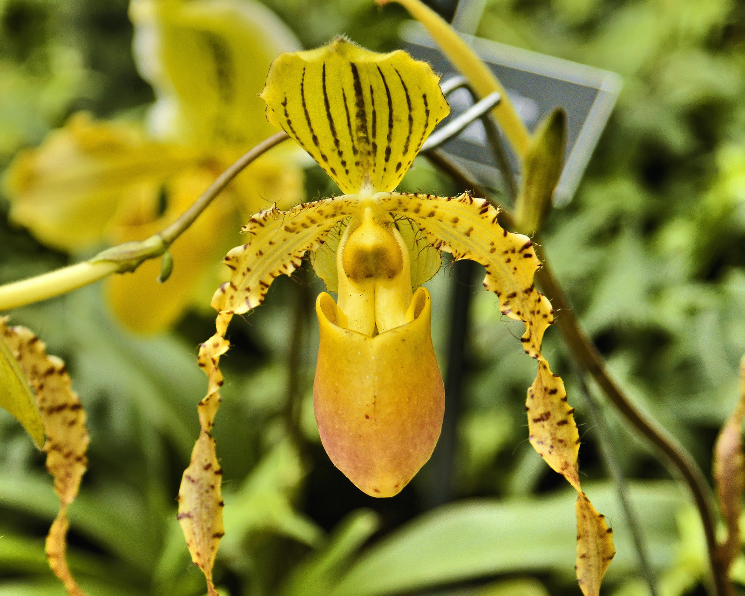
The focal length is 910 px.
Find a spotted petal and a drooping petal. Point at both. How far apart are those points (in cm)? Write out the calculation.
Spotted petal: pixel (355, 111), depth ≈ 18.1 cm
Drooping petal: pixel (238, 299), depth ≈ 18.9 cm
Gap across the image ≈ 4.5 cm
Depth gap = 18.9 − 18.1 = 0.8 cm
Distance = √(gap across the image² + depth gap²) = √(4.5² + 0.8²) = 4.6 cm
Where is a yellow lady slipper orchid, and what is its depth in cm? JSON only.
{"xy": [379, 262], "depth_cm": 20.2}
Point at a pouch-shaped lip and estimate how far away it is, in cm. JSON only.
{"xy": [378, 397], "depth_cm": 18.5}
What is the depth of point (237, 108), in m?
0.35
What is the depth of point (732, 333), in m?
0.39
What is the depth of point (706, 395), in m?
0.40
